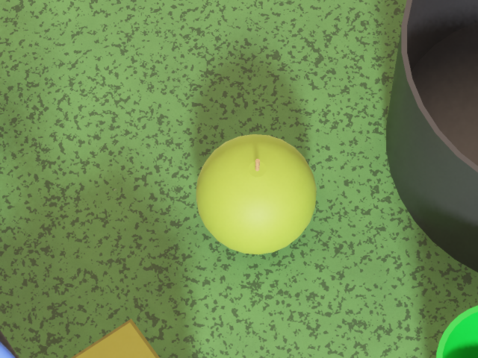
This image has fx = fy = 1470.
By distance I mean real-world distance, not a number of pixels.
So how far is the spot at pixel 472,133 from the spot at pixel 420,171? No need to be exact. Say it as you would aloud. Eighty-eight millimetres
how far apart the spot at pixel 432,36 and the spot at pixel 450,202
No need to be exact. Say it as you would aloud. One hundred forty-three millimetres
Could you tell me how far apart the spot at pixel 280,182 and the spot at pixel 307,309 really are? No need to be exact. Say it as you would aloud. Eighty-three millimetres
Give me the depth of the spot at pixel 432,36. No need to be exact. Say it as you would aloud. Nine hundred sixteen millimetres
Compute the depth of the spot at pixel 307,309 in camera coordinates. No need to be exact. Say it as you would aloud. Eight hundred fifty-four millimetres
